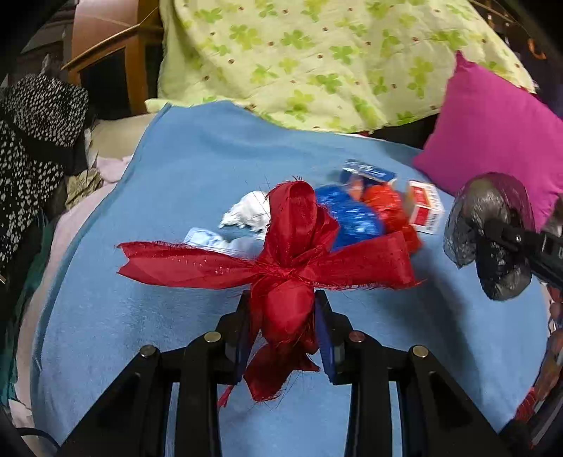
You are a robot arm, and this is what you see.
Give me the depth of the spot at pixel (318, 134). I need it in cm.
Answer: 54.2 centimetres.
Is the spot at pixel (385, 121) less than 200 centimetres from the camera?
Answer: Yep.
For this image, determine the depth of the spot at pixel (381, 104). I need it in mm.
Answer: 655 millimetres.
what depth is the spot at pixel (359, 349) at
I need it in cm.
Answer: 6.9 centimetres.
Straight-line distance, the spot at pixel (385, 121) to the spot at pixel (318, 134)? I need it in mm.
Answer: 367 millimetres.
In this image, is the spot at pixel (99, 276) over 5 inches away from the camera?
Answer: Yep.
